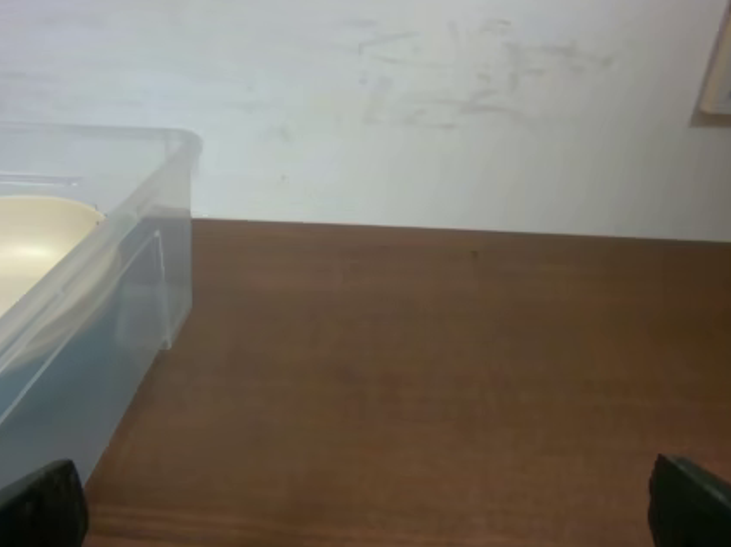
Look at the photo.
tool tip to the container at x=21, y=409, distance please
Measure in centimetres. 18.1cm
